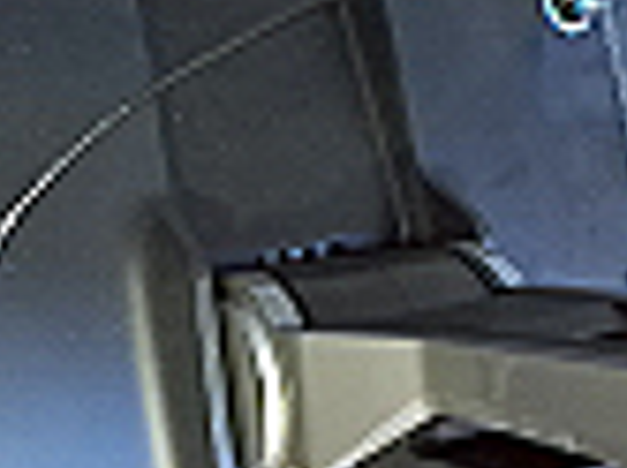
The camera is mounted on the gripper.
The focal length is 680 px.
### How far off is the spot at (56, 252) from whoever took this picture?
Approx. 15.2 in

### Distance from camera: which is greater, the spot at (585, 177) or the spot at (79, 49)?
The spot at (585, 177)

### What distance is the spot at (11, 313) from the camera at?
Approx. 14.5 in

